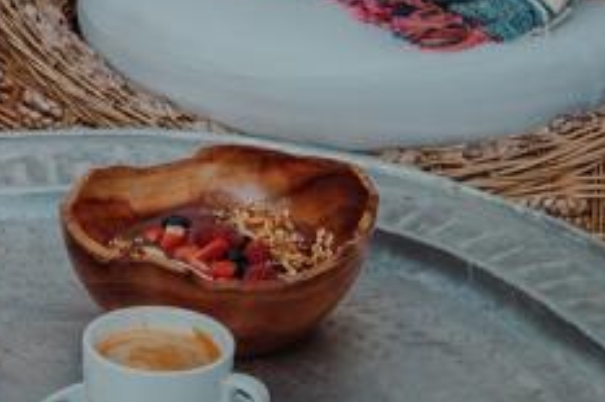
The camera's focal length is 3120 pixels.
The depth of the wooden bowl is 1.9 m.
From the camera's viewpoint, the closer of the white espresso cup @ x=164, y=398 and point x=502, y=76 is the white espresso cup @ x=164, y=398.
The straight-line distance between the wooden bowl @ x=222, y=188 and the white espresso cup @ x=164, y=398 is 0.3 m.
